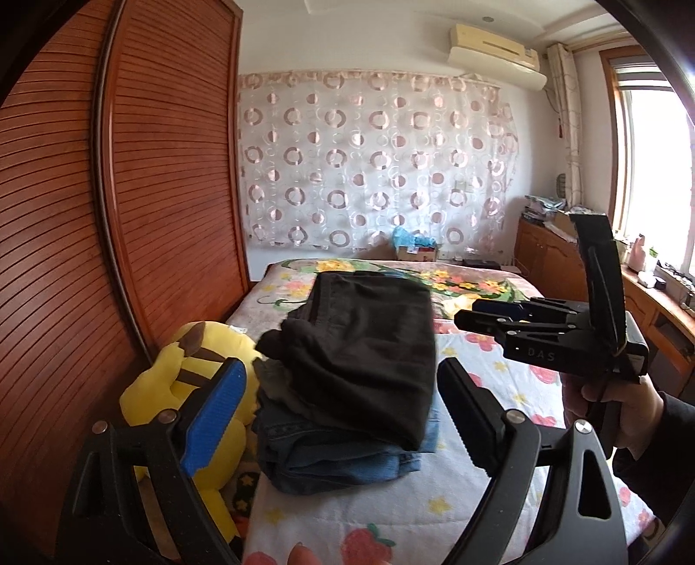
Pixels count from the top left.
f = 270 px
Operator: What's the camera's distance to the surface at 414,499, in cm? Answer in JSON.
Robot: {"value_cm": 20.4}
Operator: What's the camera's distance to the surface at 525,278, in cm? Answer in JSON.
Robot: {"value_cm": 184.4}
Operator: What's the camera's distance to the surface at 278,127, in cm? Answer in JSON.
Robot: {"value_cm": 170.5}
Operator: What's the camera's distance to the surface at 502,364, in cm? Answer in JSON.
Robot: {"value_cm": 35.8}
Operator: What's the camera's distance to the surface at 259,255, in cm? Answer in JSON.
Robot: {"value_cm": 218.1}
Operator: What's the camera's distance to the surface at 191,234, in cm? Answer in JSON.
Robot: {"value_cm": 77.8}
